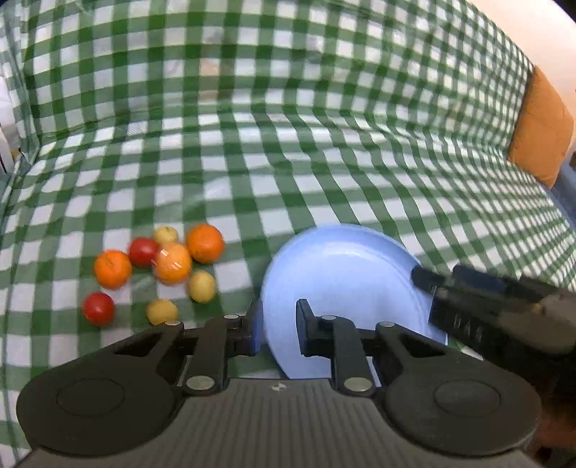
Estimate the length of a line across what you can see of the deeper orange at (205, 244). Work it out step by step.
Physical span ≈ 4.1 cm
Edge pixels: (196, 225), (214, 262)
Span in pixels = √((214 - 196)² + (262 - 225)²) = 41 px
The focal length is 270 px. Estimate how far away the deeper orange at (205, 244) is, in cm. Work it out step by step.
Depth = focal length · physical span / span in pixels = 270 · 4.1 / 41 = 27.0 cm
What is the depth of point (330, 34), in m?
0.375
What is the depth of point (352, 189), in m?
0.360
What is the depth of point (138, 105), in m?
0.374
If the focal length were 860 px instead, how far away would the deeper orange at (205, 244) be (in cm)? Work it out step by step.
Depth = focal length · physical span / span in pixels = 860 · 4.1 / 41 = 86.0 cm
